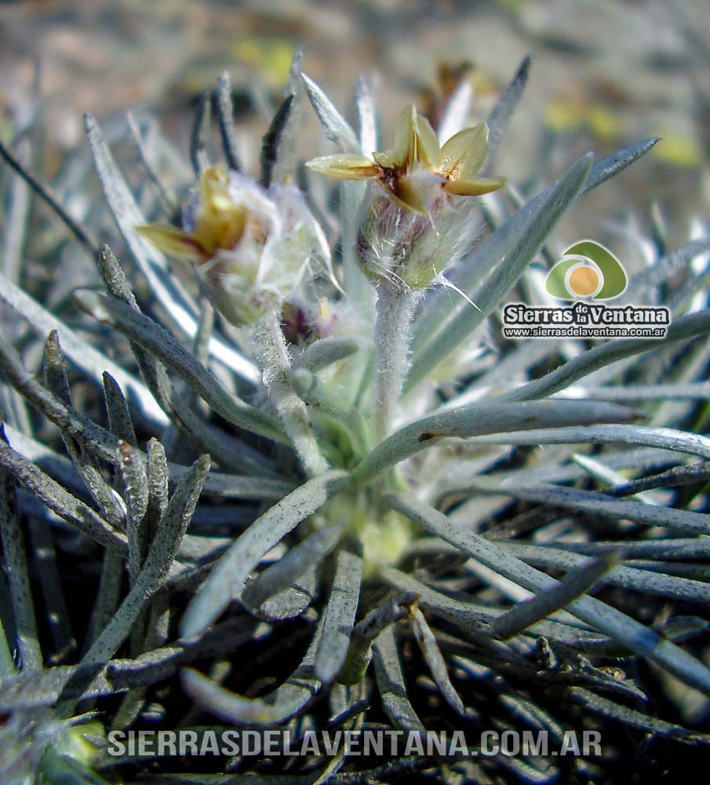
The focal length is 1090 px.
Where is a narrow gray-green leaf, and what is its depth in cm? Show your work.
Position in the image: (482, 425)
Endpoints: (355, 468), (628, 409)
Size in the image = sqrt((628 - 355)**2 + (468 - 409)**2) = 279 px
True size ~ 1.6 cm
Distance from the camera = focal length * true size / size in the image = 1090 * 1.6 / 279 = 6.3 cm
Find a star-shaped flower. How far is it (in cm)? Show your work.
Position in the image: (419, 164)
Endpoints: (307, 166), (504, 178)
Size in the image = sqrt((504 - 307)**2 + (178 - 166)**2) = 197 px
True size ~ 1.1 cm
Distance from the camera = focal length * true size / size in the image = 1090 * 1.1 / 197 = 6.1 cm
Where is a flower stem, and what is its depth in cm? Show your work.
Position in the image: (390, 351)
Endpoints: (380, 440), (398, 282)
Size in the image = sqrt((398 - 380)**2 + (440 - 282)**2) = 159 px
True size ~ 1.0 cm
Distance from the camera = focal length * true size / size in the image = 1090 * 1.0 / 159 = 6.9 cm
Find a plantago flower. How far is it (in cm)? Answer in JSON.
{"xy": [414, 198], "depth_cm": 6.2}
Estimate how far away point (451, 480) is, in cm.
7.8
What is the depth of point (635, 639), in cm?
5.9
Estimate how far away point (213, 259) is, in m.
0.059
